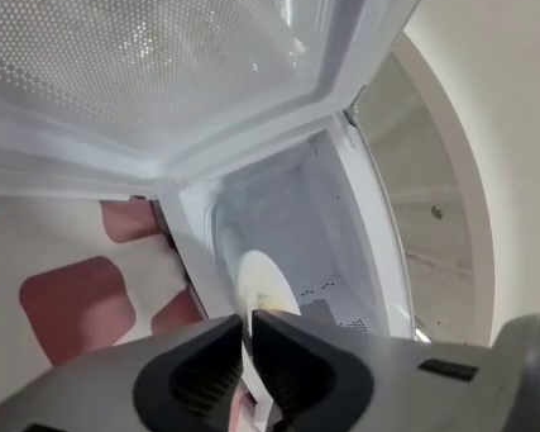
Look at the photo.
Camera distance of the spot at pixel 89,346 (centimetres)? Approximately 8 cm.
Camera distance of the spot at pixel 276,255 (centimetres)? Approximately 46 cm.
Camera distance of the spot at pixel 239,128 (centimetres)? Approximately 15 cm.
Camera distance of the spot at pixel 165,341 (centimetres)? Approximately 6 cm.
Camera distance of the spot at pixel 338,336 (centimetres)? Approximately 7 cm.
Camera distance of the spot at pixel 127,318 (centimetres)? Approximately 12 cm.
Estimate how far from the lens the spot at pixel 235,181 is. Measure in centimetres. Approximately 40 cm.
